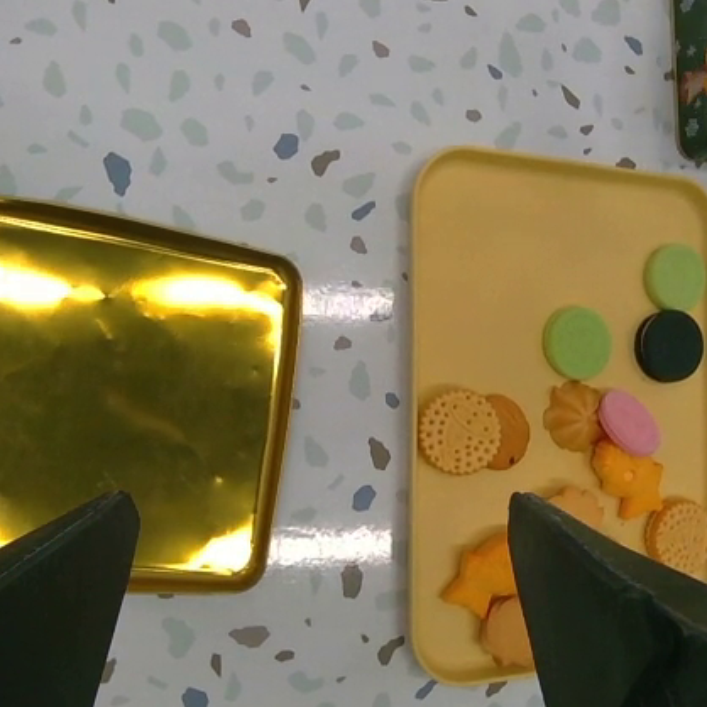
The horizontal direction the yellow tray located at (520, 235) must move in the image to reach the shiny gold tray located at (87, 354) is left.
In this shot, the vertical image direction of the yellow tray located at (520, 235) with respect to the shiny gold tray located at (87, 354) is up.
